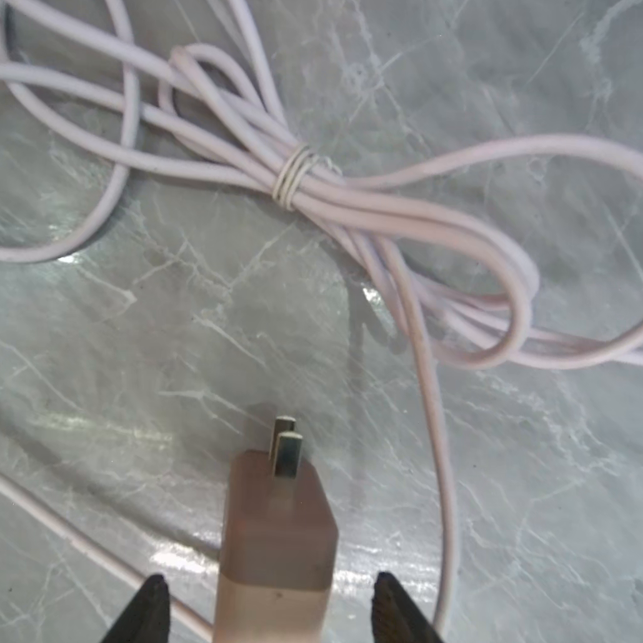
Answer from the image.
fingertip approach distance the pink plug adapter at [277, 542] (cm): 0.7
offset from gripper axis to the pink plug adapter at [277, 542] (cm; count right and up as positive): [0.1, 0.8]
